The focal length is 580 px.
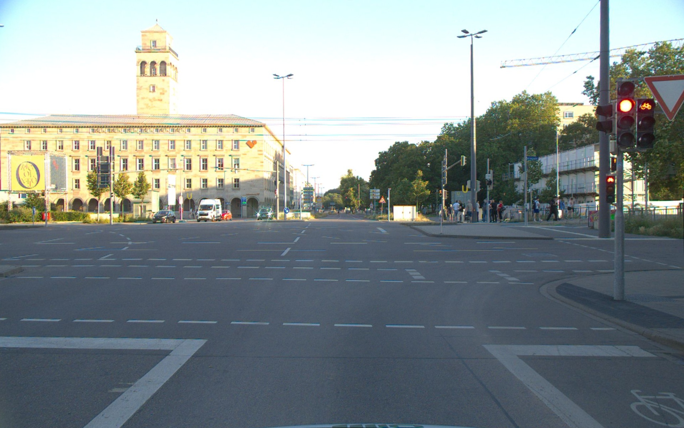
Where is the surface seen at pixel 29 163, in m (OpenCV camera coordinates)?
(-40.91, -5.77, 73.95)

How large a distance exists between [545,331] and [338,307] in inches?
123

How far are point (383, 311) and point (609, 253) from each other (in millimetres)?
12130

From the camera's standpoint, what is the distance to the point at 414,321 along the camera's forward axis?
8.06 metres

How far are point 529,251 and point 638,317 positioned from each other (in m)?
10.6

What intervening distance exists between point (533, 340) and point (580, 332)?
900 millimetres

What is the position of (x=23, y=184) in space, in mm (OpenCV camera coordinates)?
(-41581, -3190, 73874)

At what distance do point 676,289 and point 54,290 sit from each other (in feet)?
38.2

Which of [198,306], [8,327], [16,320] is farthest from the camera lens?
[198,306]

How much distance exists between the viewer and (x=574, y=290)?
1107 centimetres

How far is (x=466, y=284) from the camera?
11.8 m

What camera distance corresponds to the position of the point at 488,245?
69.4 ft

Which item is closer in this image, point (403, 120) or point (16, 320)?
point (16, 320)

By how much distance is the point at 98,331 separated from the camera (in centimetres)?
714

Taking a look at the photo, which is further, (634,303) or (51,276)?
(51,276)

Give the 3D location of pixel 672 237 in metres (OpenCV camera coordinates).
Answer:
(13.47, 1.06, 23.85)

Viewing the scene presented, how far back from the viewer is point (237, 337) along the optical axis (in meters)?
6.95

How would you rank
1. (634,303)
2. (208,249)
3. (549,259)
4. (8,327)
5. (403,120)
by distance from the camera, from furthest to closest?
(403,120)
(208,249)
(549,259)
(634,303)
(8,327)

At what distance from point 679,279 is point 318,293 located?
26.2ft

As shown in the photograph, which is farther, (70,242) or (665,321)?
(70,242)

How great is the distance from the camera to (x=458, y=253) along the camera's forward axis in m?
18.4

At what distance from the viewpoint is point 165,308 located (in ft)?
28.4

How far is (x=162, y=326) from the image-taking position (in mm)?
7413
